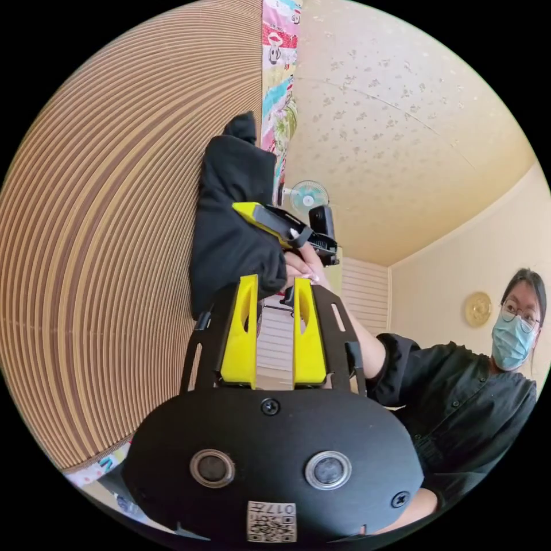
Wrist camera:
Which is farther out, pixel x=342, y=162 or pixel x=385, y=216?

pixel x=385, y=216

Is pixel x=307, y=182 more distant from the camera than 10 feet?

no

If you stretched a string from pixel x=391, y=275 straight to pixel x=281, y=341, how long would it be in feet? No need to be exact. Spell it out.

eight feet

How far do you reckon pixel x=365, y=176 is from pixel x=410, y=315 in feet? No need to be exact. Spell it out.

eight feet

